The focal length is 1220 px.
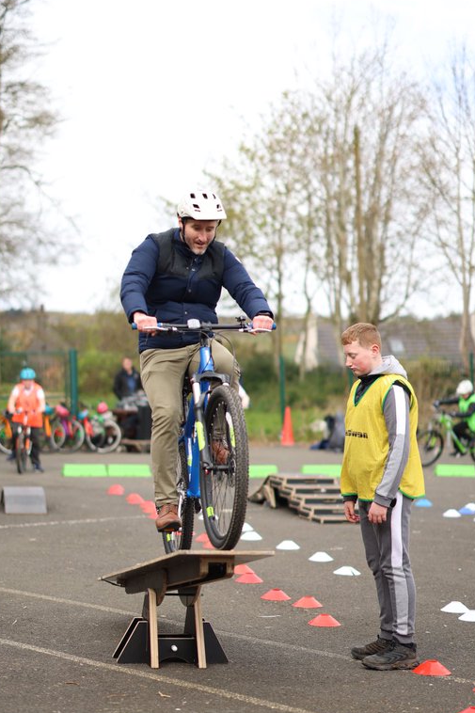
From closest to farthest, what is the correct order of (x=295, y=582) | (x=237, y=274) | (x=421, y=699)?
(x=421, y=699)
(x=237, y=274)
(x=295, y=582)

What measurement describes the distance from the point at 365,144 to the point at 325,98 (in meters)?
2.00

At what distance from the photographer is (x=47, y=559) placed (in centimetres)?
1023

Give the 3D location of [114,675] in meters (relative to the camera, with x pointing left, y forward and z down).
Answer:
(0.61, 6.05, 1.58)

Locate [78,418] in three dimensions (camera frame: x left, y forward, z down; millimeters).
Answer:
(3469, 26671, 1345)

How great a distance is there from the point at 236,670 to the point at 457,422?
54.4ft

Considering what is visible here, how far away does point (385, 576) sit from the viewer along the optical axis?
21.1 feet

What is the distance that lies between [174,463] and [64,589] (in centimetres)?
225

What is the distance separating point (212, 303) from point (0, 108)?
2954 cm

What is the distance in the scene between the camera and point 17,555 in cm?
1041

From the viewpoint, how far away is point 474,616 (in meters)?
7.72

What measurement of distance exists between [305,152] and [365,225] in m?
3.22

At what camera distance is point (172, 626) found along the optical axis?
694cm

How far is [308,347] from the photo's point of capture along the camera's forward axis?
5725cm

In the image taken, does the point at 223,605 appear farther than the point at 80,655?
Yes

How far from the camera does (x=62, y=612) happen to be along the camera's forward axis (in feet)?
25.5

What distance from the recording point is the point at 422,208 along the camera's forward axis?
124 feet

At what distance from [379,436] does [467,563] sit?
4.28 m

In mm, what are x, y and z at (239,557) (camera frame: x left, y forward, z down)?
(-9, 5927, 975)

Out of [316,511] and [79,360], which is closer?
[316,511]

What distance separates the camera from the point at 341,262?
42.7m

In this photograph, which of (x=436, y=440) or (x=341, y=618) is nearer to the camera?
(x=341, y=618)

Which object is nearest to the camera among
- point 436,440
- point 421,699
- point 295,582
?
point 421,699
